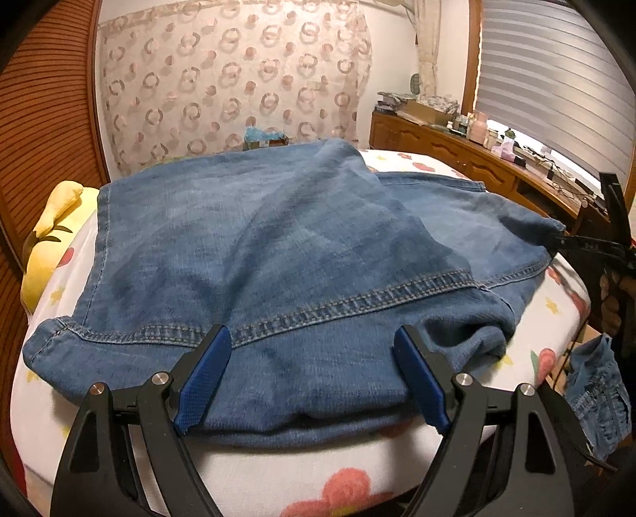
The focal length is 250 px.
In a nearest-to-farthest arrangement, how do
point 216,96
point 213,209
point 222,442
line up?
point 222,442
point 213,209
point 216,96

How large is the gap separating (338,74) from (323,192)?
6.856 feet

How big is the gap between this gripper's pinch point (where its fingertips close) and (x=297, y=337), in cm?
2.6

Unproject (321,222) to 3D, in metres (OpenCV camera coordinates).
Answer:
(0.006, -0.027, 0.147)

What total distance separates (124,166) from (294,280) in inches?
86.72

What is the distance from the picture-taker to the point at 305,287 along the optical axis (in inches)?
4.73

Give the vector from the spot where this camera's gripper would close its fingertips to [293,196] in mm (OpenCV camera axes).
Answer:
(-12, -83, 28)

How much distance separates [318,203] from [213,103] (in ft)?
6.327

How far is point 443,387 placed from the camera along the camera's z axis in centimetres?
6.5

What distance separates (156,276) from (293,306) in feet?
0.287

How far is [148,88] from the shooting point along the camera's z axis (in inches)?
44.89

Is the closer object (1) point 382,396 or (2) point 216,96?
(1) point 382,396

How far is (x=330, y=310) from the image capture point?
0.372 ft

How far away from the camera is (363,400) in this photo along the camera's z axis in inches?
3.33

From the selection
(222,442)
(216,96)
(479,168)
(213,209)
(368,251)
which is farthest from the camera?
(216,96)

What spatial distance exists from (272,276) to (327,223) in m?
0.048

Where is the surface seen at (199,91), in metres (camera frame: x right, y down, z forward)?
(-0.845, -1.329, 1.341)

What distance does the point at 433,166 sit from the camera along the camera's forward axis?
42.2 cm

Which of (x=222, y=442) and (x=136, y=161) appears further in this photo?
(x=136, y=161)

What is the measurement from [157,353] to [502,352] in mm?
193

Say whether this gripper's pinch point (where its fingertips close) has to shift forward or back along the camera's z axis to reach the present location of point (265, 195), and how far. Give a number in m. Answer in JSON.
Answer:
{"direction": "forward", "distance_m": 0.052}

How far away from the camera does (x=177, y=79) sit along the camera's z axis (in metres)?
1.197

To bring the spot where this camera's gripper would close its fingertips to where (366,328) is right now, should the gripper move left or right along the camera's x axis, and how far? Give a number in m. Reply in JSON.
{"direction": "right", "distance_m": 0.026}

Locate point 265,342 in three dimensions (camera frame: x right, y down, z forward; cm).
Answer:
(-2.1, 3.4, 10.6)

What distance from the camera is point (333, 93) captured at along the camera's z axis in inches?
65.32

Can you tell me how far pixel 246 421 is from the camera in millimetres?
79

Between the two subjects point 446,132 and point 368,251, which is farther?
point 446,132
